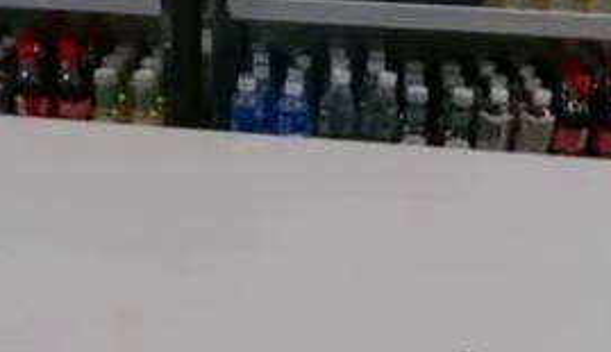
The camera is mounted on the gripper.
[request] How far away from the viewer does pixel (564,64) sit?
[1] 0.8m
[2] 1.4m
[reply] [2] 1.4m
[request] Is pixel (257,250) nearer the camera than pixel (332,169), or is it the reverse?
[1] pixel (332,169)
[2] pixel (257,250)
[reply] [2] pixel (257,250)
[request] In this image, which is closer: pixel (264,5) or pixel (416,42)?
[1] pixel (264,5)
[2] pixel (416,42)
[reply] [1] pixel (264,5)
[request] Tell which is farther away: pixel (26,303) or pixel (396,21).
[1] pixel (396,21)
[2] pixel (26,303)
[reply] [1] pixel (396,21)
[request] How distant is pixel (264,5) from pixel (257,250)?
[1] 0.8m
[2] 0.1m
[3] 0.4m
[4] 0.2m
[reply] [1] 0.8m
